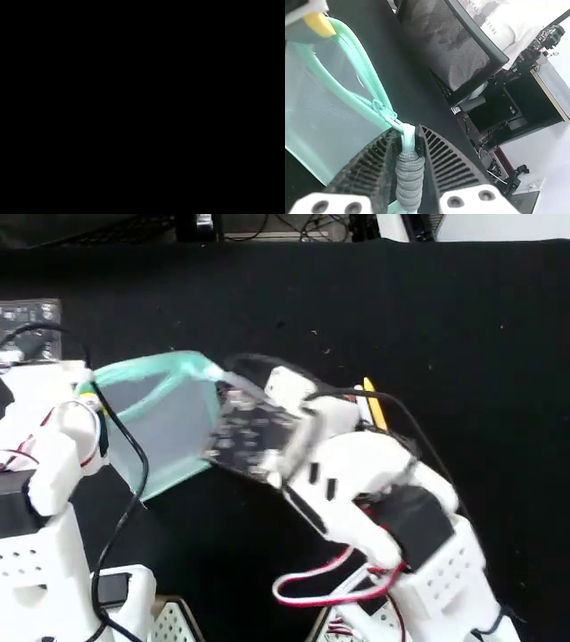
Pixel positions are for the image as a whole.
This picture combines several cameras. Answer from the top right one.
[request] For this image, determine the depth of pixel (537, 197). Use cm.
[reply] 112.4 centimetres from the camera.
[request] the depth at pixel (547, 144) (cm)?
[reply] 136.8 centimetres or so.
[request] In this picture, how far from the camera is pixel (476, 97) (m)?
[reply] Estimated at 0.885 metres.
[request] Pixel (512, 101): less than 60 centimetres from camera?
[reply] no
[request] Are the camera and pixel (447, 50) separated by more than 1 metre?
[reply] no
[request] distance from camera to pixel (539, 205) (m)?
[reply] Somewhere near 1.055 metres.
